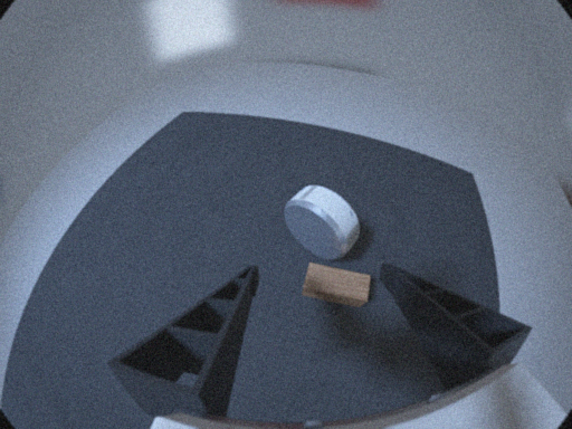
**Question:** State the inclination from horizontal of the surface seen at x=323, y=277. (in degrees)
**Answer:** About 0 deg

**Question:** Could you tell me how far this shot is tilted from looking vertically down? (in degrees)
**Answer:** About 37 deg

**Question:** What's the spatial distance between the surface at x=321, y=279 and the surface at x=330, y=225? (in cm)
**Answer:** About 5.9 centimeters

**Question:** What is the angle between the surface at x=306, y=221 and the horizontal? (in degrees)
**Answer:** About 90 deg

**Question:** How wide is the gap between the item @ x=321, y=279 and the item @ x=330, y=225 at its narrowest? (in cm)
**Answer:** About 1.2 centimeters

